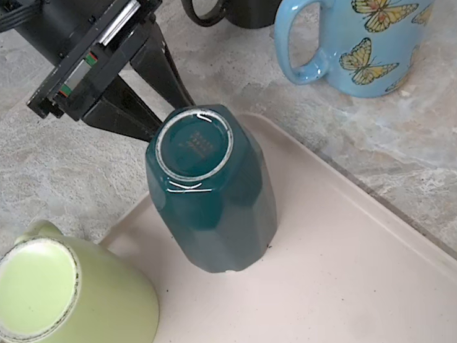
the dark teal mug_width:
3.0 inches.
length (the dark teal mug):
4.8 inches.
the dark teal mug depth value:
9.7 inches.
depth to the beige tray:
12.0 inches.
